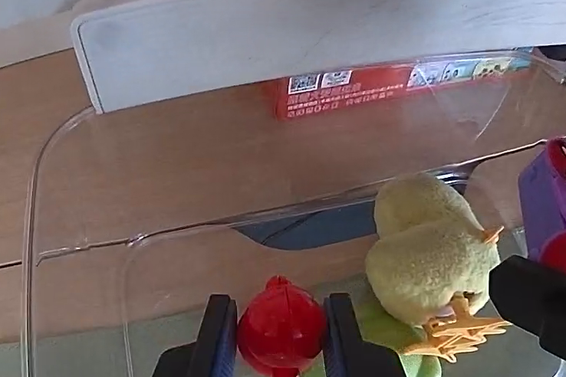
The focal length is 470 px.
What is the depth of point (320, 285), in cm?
23.2
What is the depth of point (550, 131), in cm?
30.0
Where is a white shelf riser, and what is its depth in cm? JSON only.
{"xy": [354, 24], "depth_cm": 14.8}
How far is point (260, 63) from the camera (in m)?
0.151
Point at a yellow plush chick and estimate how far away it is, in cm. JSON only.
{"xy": [431, 254], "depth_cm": 18.1}
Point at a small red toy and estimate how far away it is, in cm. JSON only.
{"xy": [281, 332], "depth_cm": 10.2}
